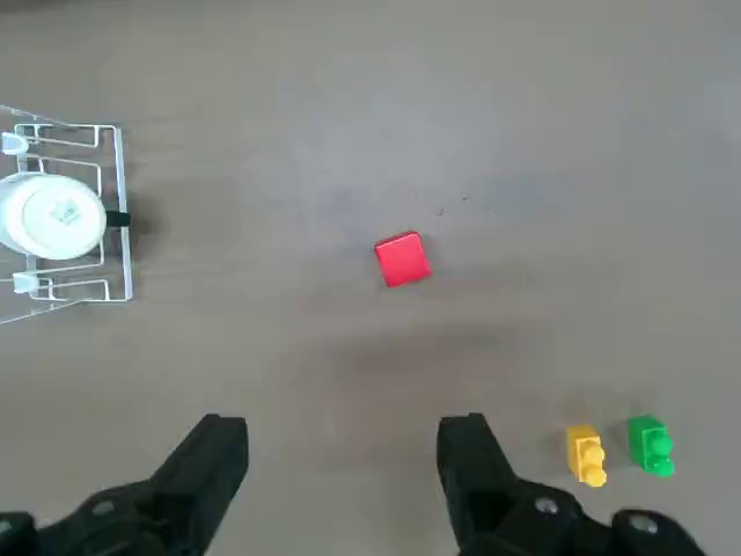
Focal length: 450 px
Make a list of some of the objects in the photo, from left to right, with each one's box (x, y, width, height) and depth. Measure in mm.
white wire dish rack: [0, 105, 133, 219]; 578 mm
white cup: [0, 173, 107, 86]; 461 mm
red cube: [374, 232, 58, 55]; 494 mm
yellow toy brick: [566, 425, 41, 63]; 588 mm
green toy brick: [628, 415, 47, 62]; 582 mm

